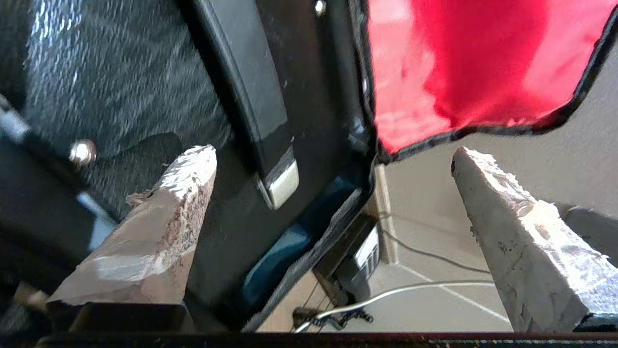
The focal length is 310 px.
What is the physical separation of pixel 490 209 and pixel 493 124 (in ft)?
0.806

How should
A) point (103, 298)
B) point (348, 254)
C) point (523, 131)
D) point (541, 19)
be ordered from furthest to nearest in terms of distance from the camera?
point (348, 254), point (523, 131), point (541, 19), point (103, 298)

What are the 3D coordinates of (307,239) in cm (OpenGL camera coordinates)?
(-0.1, -5.3, -25.8)

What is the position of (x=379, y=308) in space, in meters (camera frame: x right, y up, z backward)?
(0.164, -0.309, -0.719)

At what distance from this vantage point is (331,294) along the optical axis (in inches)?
23.82

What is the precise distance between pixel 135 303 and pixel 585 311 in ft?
0.301

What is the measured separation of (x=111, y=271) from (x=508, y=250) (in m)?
0.101

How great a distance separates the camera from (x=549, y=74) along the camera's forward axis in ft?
0.796

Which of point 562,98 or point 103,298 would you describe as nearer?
point 103,298

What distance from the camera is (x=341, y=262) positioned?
594 millimetres

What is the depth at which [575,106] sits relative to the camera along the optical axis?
0.263m

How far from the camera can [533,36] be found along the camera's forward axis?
0.734 feet

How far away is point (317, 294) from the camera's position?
60.5 cm

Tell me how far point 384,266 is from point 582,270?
29.67 inches

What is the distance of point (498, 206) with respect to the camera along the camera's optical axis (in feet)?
0.302

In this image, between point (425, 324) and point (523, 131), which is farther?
point (425, 324)

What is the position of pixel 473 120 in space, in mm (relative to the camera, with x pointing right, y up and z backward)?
(159, 54, -297)

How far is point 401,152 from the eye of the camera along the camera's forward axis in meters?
0.310

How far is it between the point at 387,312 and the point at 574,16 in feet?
2.152

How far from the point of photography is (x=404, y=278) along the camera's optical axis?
75.1cm

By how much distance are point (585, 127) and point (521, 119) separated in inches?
2.36

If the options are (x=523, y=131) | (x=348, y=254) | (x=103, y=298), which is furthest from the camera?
(x=348, y=254)
